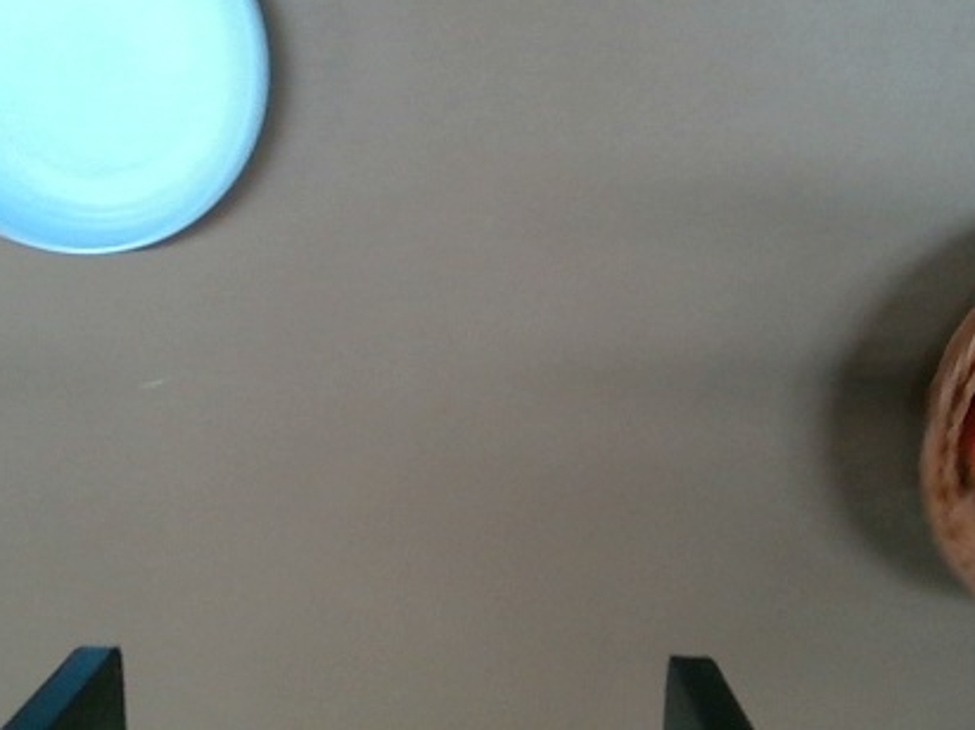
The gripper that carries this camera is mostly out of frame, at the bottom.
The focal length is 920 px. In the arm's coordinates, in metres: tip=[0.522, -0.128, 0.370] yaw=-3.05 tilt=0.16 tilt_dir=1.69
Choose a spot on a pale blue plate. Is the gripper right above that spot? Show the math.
Pale blue plate: pixel (69, 36)
Going straight down, the gripper lands at: (432, 309)
Offset right in the picture ≈ -0.188 m
Offset up in the picture ≈ 0.152 m
Picture right, in the arm's axes = (cos(yaw), sin(yaw)) = (cos(-3.05), sin(-3.05)) = (-0.996, -0.091)
Picture up, in the arm's axes = (-sin(yaw), cos(yaw)) = (0.091, -0.996)
Move = offset right × picture right + offset up × picture up = -0.188 × (-0.996, -0.091) + 0.152 × (0.091, -0.996) = (0.201, -0.134) m
Goal = tip + move = (0.522, -0.128) + (0.201, -0.134) = (0.723, -0.262) m
Length of the move = √(0.201² + (-0.134)²) = 0.242 m
Lined up (within 0.02 m)? 0.242 ≥ 0.02, so no
